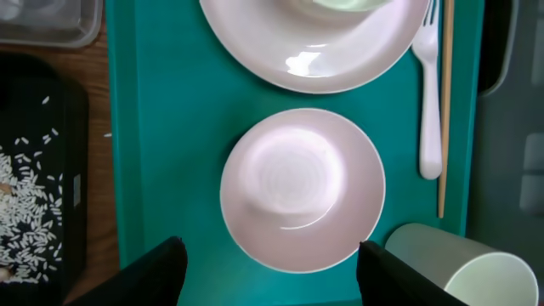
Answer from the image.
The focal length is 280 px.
(1) Which way should the camera pan to push the cup out of the frame as quickly as possible: right or left? Return JSON.
Solution: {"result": "left"}
(2) If the gripper pulled the cup sideways toward itself, which way would the cup slide, left or right, from the camera's view? Return JSON.
Solution: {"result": "left"}
(3) For a person standing where the camera is and facing the same way, which hand, left or right, is nearer to the teal tray located at <189, 100>? Return JSON.
Solution: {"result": "left"}
